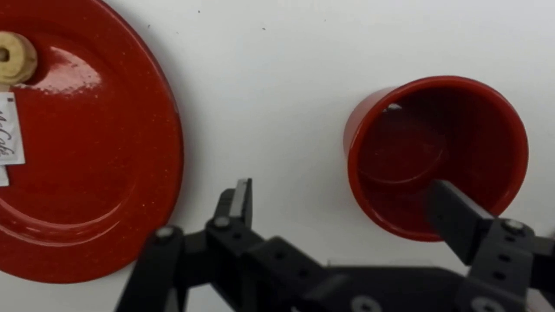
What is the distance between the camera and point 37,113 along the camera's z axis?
10.98 inches

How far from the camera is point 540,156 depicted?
256 mm

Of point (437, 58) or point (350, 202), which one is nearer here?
point (437, 58)

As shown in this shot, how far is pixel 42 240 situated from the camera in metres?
0.301

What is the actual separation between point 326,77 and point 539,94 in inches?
6.45

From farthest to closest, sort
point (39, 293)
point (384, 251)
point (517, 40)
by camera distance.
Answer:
1. point (39, 293)
2. point (384, 251)
3. point (517, 40)

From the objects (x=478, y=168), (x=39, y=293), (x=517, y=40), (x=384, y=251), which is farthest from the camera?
(x=39, y=293)

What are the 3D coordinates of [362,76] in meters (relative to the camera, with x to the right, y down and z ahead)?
(0.067, -0.064, 0.253)

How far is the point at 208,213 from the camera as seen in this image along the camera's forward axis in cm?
29.1

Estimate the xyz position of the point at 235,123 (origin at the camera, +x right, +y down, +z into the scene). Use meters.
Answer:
(-0.036, -0.028, 0.269)

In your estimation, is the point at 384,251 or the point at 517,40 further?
the point at 384,251

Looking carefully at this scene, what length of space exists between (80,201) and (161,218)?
0.085 metres

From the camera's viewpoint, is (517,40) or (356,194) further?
(517,40)

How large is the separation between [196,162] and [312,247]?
0.425ft

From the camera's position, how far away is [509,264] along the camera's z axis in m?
0.089

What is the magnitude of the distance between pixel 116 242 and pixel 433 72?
30.7cm

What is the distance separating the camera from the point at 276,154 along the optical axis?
273mm

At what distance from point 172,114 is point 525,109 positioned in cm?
27.6

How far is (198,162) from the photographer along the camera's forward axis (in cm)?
28.0

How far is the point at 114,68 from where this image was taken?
25.6cm

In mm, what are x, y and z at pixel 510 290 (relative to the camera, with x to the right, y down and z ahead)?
(57, 33, 78)

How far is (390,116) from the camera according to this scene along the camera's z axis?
0.256 metres

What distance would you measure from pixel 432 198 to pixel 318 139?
0.406 feet
